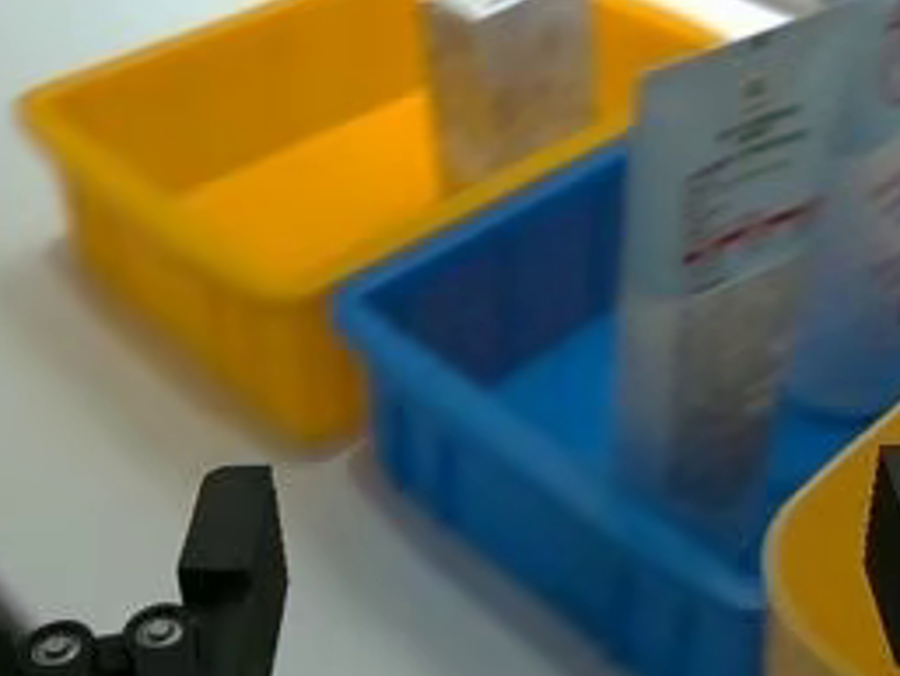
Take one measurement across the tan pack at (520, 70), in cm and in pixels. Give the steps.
Real size ≈ 6.9 cm
Edges: (425, 70), (597, 70)
Size in the image = 597 - 425 = 172 px
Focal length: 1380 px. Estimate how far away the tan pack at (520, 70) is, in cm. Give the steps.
Distance = focal length × real size / size in the image = 1380 × 6.9 / 172 = 55.4 cm
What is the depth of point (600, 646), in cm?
43.1
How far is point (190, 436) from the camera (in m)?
0.51
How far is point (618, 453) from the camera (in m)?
0.42
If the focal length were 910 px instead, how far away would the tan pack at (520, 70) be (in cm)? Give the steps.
Distance = focal length × real size / size in the image = 910 × 6.9 / 172 = 36.5 cm
